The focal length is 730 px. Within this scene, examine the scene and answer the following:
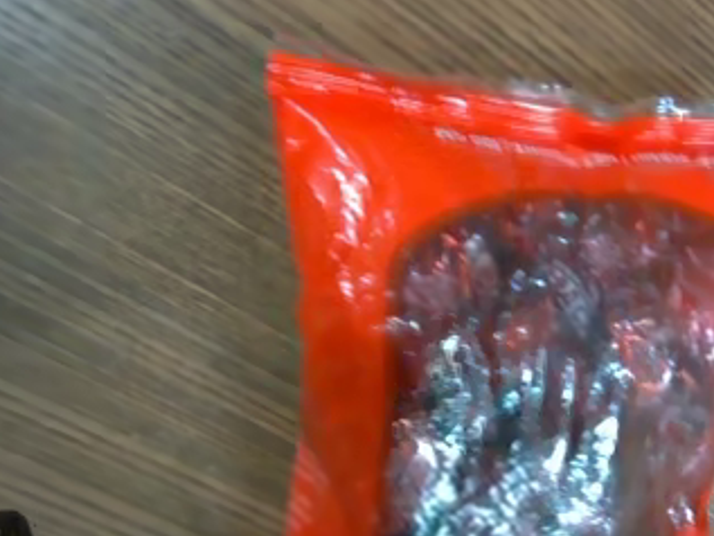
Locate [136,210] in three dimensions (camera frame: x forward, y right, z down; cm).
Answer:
(14.2, -4.2, -1.1)

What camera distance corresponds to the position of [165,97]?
0.141 metres

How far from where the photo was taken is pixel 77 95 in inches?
5.41

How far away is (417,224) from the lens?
0.135m

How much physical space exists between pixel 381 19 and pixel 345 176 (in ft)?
0.118

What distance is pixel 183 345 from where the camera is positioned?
147 millimetres

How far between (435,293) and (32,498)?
88 mm

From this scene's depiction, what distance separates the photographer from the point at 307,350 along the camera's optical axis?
0.144 meters

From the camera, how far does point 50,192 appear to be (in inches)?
5.45

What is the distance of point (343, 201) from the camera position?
0.136 metres

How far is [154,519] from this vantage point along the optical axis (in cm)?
15.0

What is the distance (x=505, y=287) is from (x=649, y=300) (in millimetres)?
32

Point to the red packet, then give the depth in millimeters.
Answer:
(530, 397), 141 millimeters

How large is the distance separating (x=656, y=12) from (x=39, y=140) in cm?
13.2

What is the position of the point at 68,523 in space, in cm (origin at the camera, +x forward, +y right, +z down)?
(14.7, -5.7, 5.1)
